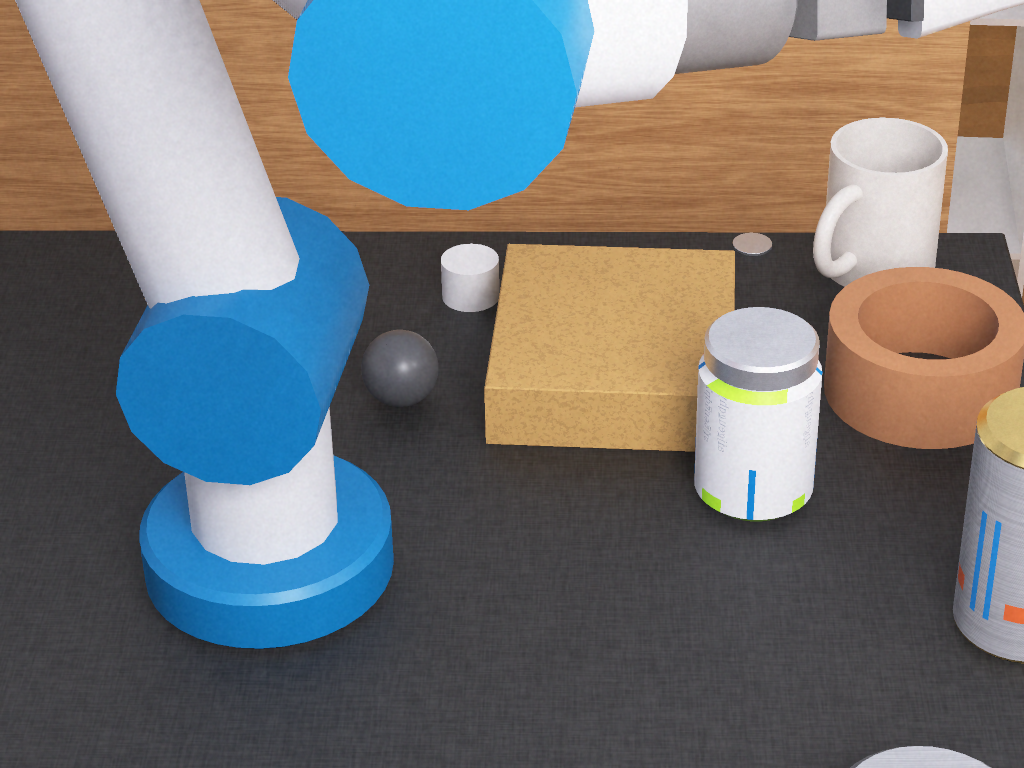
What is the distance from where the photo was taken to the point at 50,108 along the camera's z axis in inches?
65.33

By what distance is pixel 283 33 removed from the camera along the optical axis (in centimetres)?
161.8

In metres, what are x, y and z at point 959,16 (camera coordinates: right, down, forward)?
(0.164, -0.134, 0.832)

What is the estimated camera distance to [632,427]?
1.218 m

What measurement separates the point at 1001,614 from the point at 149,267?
427 millimetres

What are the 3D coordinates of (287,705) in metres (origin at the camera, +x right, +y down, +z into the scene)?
(-0.106, 0.151, 1.071)

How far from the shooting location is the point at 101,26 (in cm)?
94.2

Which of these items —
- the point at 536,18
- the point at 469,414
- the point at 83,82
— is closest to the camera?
the point at 536,18

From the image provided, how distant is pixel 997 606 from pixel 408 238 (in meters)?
0.488

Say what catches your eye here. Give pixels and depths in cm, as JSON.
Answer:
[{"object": "coin", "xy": [752, 244], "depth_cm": 139.1}, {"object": "ball", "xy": [399, 368], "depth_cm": 123.5}]

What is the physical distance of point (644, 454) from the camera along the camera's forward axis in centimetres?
122.4

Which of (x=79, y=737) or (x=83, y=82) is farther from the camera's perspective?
(x=79, y=737)

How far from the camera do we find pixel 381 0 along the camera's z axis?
2.377 ft

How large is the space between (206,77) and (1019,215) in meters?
1.561

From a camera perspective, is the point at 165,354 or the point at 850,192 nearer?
the point at 165,354

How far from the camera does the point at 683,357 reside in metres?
1.230

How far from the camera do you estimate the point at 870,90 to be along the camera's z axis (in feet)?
5.346

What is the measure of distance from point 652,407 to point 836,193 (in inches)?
7.51
